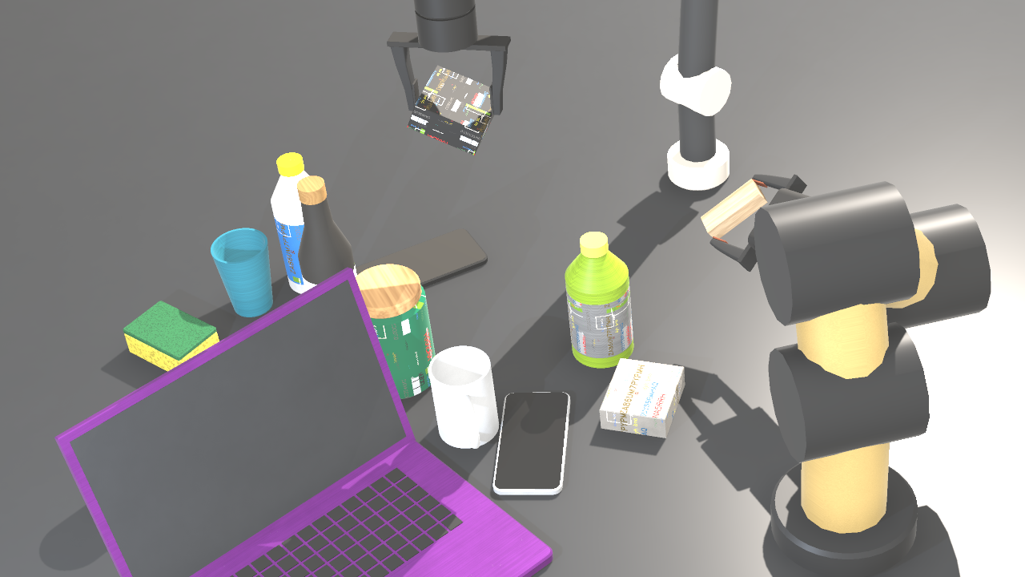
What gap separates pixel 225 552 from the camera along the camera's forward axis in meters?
1.798

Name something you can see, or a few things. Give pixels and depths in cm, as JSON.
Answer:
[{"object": "box", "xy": [642, 397], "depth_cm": 190.4}, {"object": "block", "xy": [733, 209], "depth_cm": 193.9}]

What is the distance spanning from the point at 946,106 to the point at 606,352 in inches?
25.55

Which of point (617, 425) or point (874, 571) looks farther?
point (617, 425)

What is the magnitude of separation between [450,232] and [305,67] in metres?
0.478

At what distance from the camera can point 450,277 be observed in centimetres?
214.0

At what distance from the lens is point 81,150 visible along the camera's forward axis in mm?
2433

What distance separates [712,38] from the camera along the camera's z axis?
2.115m

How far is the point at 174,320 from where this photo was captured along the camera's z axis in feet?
6.789

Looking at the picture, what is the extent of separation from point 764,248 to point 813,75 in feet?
2.767

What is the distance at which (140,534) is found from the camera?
1737mm

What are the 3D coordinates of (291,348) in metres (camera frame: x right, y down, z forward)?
(-0.223, 0.060, 1.800)

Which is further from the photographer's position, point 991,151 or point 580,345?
point 991,151

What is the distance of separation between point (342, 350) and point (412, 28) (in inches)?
34.63

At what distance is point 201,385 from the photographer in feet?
5.731

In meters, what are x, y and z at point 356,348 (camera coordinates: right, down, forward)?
(-0.161, 0.062, 1.846)

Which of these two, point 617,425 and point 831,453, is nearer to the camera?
point 831,453

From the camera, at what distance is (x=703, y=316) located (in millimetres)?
2041
